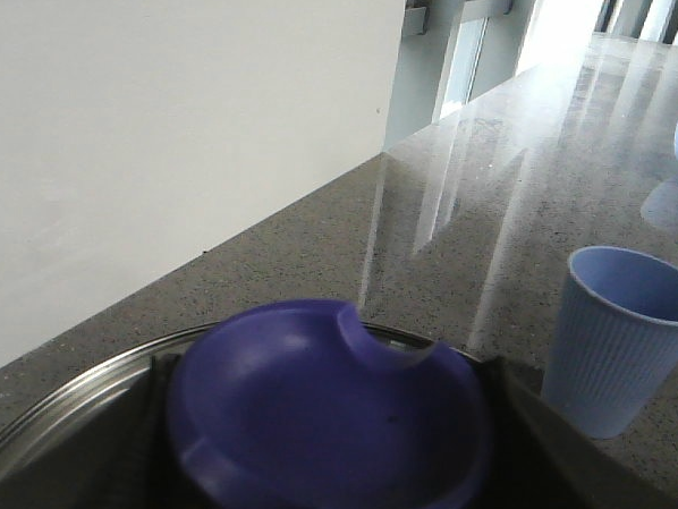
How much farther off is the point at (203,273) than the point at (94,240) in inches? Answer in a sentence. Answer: The point at (203,273) is farther by 3.2 inches.
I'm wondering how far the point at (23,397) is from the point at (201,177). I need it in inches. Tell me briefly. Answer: Roughly 8.3 inches.
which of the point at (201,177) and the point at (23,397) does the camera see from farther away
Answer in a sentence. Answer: My answer is the point at (201,177).
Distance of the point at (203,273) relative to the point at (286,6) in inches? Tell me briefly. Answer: Around 9.6 inches, point to point.
